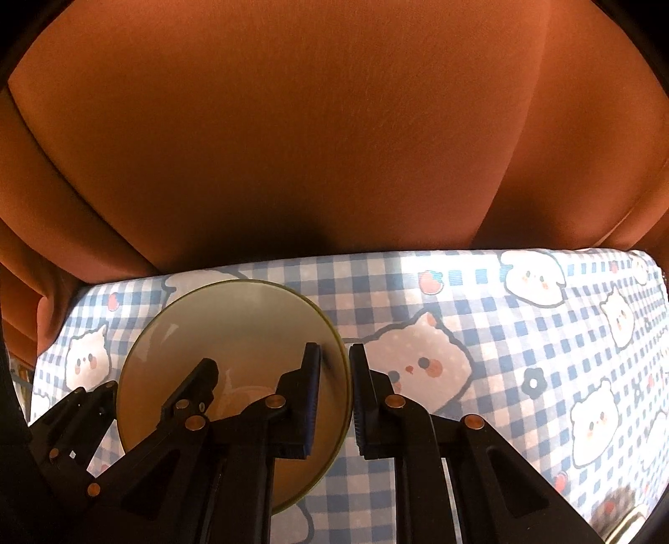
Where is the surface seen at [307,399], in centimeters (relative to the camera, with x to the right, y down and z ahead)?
(-0.8, 3.7, 7.8)

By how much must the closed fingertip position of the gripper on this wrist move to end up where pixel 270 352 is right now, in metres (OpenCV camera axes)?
(-0.036, 0.000, 0.009)

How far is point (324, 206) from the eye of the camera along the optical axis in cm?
18.5

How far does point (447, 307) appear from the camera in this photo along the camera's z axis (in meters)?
0.203

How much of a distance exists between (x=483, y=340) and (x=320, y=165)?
0.603ft

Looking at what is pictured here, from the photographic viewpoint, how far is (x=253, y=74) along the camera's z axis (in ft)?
0.298

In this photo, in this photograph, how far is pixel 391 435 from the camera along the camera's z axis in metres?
0.066

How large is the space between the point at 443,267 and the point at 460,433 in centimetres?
17.7

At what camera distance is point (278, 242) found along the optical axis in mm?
217

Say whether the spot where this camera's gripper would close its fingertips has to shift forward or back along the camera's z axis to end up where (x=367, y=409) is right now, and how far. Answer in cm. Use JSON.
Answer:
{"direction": "back", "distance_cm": 5.5}

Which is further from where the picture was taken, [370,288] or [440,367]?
[370,288]

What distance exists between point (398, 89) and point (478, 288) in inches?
7.07

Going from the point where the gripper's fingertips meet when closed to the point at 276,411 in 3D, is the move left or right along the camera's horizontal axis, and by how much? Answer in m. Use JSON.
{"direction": "left", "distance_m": 0.018}

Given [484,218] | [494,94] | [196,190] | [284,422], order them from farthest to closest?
1. [484,218]
2. [196,190]
3. [494,94]
4. [284,422]

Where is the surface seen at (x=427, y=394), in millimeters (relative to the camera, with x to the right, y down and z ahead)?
(69, 78, 167)

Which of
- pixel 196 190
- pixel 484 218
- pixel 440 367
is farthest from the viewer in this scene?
pixel 484 218

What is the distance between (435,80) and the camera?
0.096 m

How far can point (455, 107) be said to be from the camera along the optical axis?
0.111 meters

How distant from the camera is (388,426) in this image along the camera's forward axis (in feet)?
0.226

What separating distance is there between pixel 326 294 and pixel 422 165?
12.6 cm

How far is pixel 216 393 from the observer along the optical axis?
13.6 cm

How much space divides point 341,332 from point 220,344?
0.093 m

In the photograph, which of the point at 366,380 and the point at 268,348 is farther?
the point at 268,348

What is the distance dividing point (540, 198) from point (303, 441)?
0.855 feet

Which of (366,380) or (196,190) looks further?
(196,190)

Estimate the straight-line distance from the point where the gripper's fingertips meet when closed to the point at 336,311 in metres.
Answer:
0.077

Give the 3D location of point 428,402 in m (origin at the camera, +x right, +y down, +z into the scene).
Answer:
(0.069, 0.083, 0.164)
